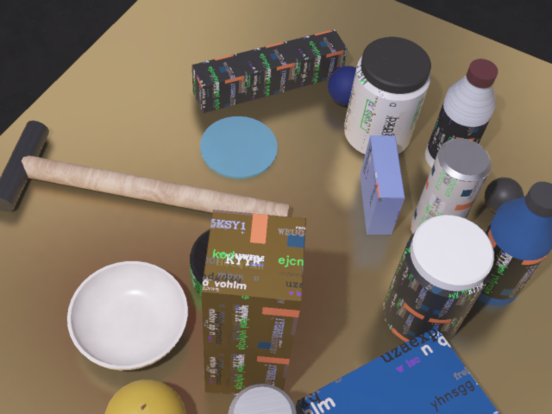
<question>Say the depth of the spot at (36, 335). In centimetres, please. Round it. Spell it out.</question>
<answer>seventy-four centimetres</answer>
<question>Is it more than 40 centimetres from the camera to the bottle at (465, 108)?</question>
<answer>yes</answer>
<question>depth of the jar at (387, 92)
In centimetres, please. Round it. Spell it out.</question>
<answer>eighty centimetres</answer>
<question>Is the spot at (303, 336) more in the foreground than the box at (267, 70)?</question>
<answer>yes</answer>
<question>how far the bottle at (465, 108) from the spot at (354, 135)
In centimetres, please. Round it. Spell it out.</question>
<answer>fourteen centimetres</answer>
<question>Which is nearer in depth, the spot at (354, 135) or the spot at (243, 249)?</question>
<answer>the spot at (243, 249)</answer>
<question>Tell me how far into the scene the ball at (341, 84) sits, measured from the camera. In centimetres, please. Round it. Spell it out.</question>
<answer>ninety centimetres</answer>
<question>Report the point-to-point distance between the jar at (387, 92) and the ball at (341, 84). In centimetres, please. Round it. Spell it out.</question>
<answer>eleven centimetres</answer>
